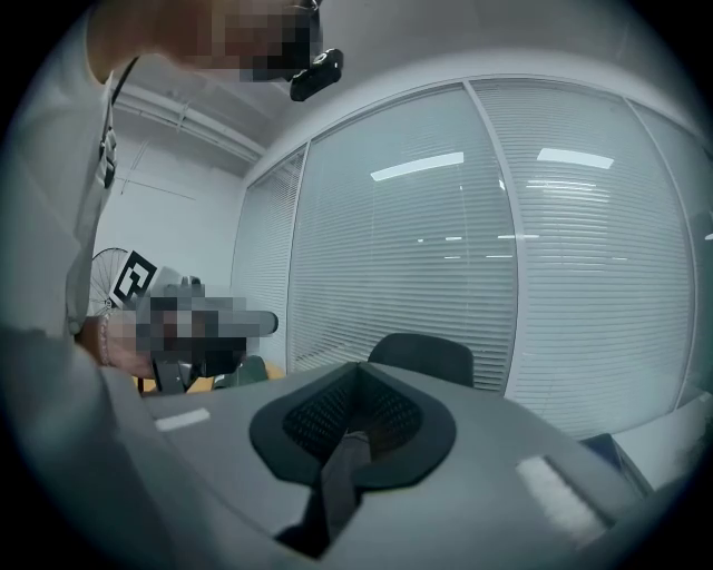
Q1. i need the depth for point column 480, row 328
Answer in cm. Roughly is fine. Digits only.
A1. 46

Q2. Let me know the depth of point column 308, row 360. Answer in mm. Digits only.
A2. 848

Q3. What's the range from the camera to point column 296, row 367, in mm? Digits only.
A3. 892

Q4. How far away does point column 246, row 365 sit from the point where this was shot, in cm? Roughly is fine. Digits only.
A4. 68

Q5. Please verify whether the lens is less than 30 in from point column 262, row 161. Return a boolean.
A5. False

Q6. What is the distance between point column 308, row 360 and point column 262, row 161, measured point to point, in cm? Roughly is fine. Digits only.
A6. 197

